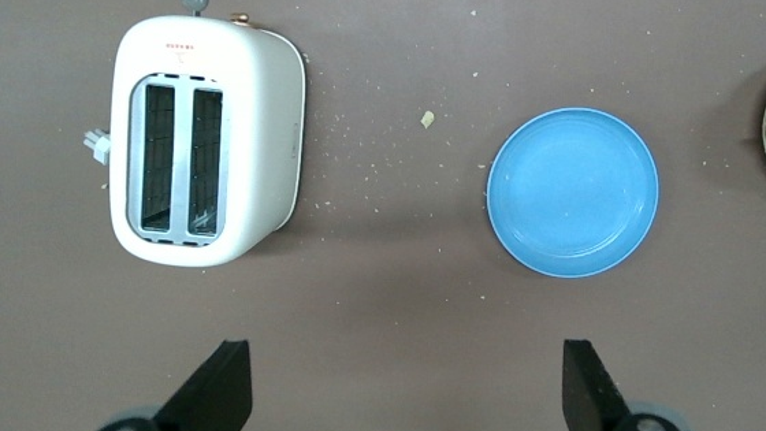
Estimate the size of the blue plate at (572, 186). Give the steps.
True size: about 19.4 cm
Opposite edges: (487, 192), (657, 192)
Size in pixels = 657 - 487 = 170 px
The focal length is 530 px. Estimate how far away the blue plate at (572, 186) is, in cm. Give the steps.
Distance from the camera = focal length * true size / size in pixels = 530 * 19.4 / 170 = 60.5 cm
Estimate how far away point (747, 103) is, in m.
0.62
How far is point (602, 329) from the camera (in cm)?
64.6
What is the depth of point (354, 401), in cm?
65.5
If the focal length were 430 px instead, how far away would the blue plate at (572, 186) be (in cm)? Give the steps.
Distance from the camera = focal length * true size / size in pixels = 430 * 19.4 / 170 = 49.1 cm
